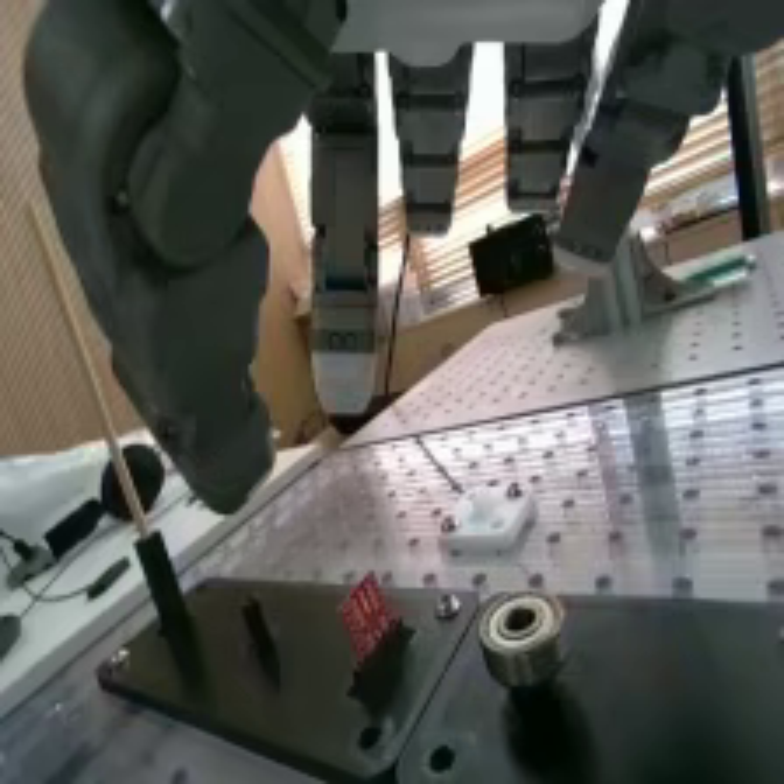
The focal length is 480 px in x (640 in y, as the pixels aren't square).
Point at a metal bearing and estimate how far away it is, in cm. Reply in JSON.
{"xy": [519, 631], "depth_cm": 13.9}
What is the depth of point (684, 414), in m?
0.258
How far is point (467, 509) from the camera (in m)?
0.244
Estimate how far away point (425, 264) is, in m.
2.971
